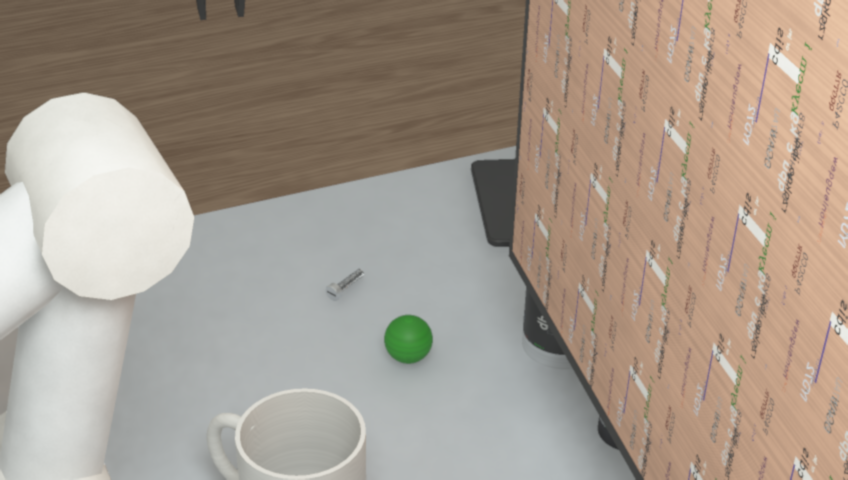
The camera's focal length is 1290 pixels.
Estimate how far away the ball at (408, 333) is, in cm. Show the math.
Actual size ≈ 3.8 cm
Edges: (408, 315), (408, 363)
Size in the image = 363 - 315 = 48 px
Depth = focal length × actual size / size in the image = 1290 × 3.8 / 48 = 102.1 cm
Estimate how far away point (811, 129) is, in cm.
53.4
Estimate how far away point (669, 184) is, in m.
0.677
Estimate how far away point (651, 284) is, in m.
0.718
